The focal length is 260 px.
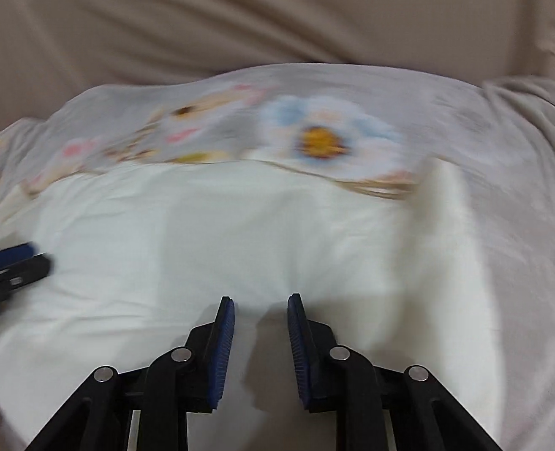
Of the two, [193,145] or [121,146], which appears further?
[121,146]

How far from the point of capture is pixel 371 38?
13.75 inches

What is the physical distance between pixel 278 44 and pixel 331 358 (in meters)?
0.488

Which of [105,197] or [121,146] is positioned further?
[121,146]

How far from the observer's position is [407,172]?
0.255 m

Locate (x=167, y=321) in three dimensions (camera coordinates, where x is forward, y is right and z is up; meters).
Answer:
(0.132, -0.062, -0.054)

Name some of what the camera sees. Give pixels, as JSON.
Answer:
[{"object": "blanket", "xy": [496, 134]}]

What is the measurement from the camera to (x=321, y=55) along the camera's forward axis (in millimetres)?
404

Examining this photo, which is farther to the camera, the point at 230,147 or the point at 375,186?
the point at 230,147

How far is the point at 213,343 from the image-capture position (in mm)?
83

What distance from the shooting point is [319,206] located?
0.163 m

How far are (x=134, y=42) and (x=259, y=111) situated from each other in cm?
34.9

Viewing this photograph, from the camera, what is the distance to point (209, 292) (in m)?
0.141

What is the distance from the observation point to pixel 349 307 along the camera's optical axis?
0.403 ft

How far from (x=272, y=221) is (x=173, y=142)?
251 mm

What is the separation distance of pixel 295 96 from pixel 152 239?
27.8cm

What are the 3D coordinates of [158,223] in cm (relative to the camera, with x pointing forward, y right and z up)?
(16.8, -8.1, 0.2)

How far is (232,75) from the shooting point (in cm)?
43.3
